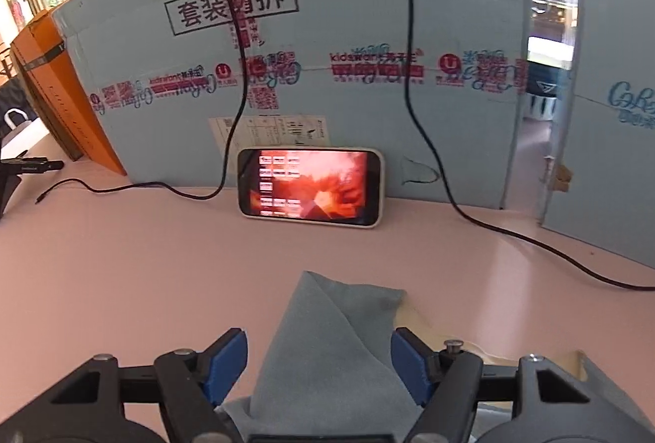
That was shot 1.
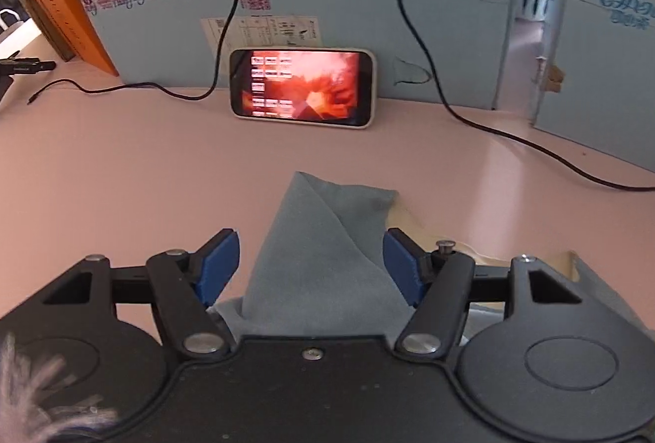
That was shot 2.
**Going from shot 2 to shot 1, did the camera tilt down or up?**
Up

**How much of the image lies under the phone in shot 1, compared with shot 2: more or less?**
Less

